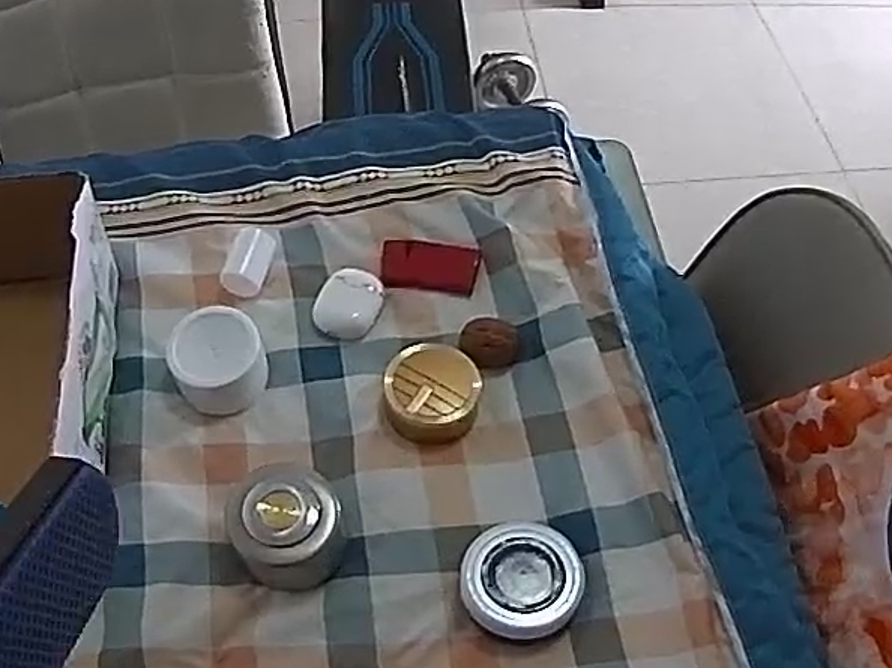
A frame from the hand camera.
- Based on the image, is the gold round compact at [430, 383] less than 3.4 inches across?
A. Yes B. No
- A
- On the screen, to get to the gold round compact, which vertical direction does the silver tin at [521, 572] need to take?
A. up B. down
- A
